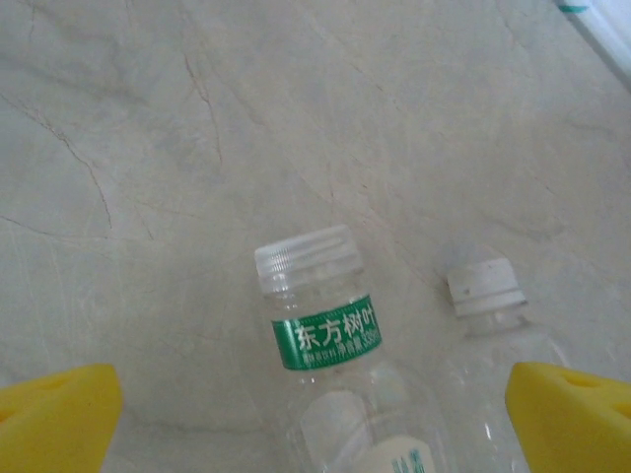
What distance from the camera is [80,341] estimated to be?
0.15 meters

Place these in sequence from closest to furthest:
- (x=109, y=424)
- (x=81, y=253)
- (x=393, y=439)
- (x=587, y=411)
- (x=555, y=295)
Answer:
1. (x=587, y=411)
2. (x=109, y=424)
3. (x=393, y=439)
4. (x=81, y=253)
5. (x=555, y=295)

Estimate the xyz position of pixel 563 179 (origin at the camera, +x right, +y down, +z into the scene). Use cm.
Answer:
(15.6, -3.6, 23.6)

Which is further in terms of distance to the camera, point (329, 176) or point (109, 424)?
point (329, 176)

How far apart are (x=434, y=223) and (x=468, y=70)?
9.6cm

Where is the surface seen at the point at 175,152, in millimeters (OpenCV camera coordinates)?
(-60, -38, 172)

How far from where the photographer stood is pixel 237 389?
16.8cm

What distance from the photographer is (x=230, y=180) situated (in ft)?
0.58

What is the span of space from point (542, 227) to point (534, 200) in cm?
1.6

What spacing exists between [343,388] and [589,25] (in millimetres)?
288

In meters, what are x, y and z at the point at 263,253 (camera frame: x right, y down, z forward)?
(-0.017, 0.006, 0.143)

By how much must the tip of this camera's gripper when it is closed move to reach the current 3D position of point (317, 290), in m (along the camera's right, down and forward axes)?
(0.002, -0.017, 0.043)

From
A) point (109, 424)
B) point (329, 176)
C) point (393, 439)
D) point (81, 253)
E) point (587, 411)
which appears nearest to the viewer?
point (587, 411)

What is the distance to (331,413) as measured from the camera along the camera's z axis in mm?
128

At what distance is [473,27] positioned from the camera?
22.9 cm

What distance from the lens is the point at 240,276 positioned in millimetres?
174

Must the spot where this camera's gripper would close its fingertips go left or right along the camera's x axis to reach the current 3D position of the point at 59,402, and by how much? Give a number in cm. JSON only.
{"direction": "left", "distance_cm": 4.8}

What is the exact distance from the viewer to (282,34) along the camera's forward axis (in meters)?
0.19

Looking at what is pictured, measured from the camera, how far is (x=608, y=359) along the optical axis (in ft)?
0.75

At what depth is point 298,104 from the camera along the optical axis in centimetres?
19.1

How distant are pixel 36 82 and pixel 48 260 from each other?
0.07m

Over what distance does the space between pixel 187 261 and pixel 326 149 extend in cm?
8.6

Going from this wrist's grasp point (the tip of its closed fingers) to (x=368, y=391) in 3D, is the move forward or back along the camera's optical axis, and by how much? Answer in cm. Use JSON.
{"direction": "forward", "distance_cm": 3.7}

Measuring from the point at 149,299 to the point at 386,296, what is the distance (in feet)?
0.36

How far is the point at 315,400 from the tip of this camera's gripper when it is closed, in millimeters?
43

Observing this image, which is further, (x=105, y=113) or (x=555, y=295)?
(x=555, y=295)

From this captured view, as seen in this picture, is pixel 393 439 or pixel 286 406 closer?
pixel 393 439
